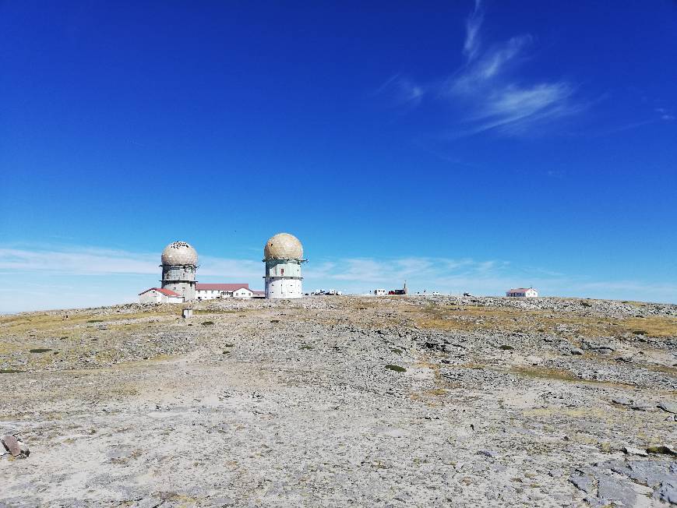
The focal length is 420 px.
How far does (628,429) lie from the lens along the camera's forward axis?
50.7 ft

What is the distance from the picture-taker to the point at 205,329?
41946mm

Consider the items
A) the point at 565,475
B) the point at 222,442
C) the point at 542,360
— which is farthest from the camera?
the point at 542,360

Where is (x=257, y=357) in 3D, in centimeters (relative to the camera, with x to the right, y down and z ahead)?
(-604, 772, 3128)

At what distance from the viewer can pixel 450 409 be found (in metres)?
18.6

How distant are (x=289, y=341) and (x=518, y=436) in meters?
24.5

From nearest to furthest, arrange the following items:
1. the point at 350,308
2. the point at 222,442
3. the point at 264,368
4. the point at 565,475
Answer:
the point at 565,475 → the point at 222,442 → the point at 264,368 → the point at 350,308

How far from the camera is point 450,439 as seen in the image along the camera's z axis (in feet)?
47.8

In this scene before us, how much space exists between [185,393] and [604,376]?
25.4 metres

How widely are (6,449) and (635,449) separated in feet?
62.6

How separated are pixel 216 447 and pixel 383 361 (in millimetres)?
18818

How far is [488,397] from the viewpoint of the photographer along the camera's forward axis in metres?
20.8

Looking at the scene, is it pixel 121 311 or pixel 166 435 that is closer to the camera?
pixel 166 435

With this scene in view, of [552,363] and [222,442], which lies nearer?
[222,442]

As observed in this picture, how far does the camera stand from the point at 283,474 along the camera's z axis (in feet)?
38.3

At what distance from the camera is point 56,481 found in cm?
1095

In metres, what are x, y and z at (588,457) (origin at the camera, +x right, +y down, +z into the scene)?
(7.51, 6.14, 12.63)

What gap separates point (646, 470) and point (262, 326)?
36.1 meters

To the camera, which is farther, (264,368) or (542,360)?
(542,360)

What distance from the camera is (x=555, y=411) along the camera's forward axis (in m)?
18.3

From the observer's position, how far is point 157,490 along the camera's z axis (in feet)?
35.2

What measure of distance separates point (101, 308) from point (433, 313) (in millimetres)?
54162

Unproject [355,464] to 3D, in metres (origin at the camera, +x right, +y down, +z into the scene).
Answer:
(0.50, 6.22, 12.37)
